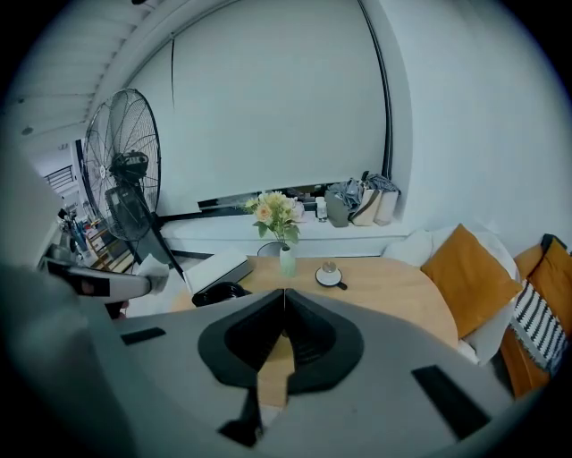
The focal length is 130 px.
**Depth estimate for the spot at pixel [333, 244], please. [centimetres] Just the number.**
86.8

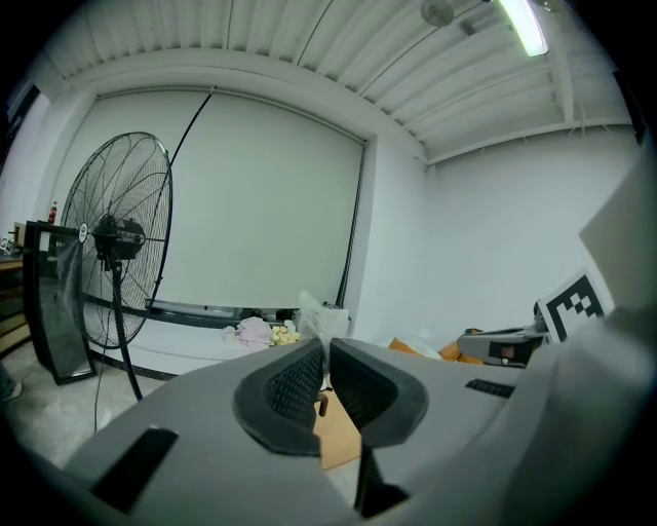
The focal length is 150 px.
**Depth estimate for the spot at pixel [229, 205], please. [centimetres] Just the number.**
90.7

